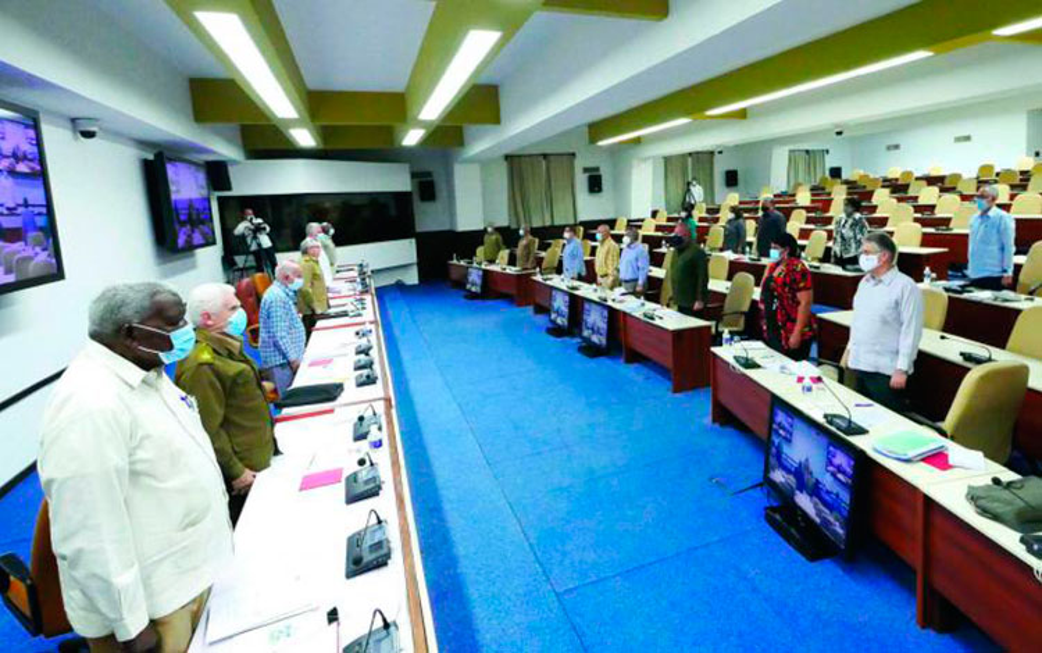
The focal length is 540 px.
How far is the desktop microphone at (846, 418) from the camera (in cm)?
281.4
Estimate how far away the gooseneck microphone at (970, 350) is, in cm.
367.8
